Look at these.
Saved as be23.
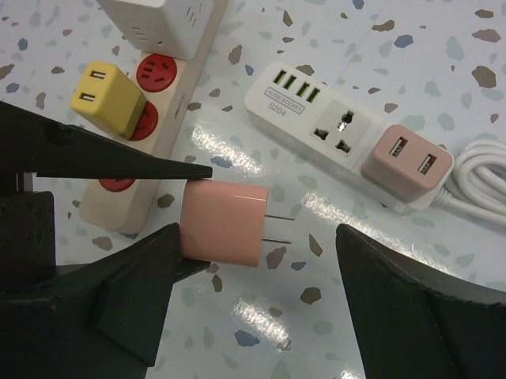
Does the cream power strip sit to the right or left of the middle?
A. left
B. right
B

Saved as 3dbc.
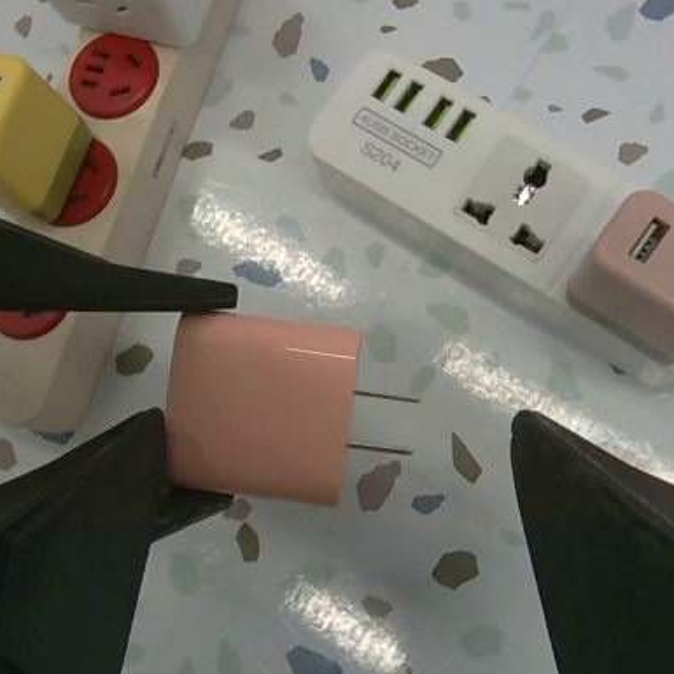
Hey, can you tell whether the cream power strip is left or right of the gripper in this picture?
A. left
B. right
B

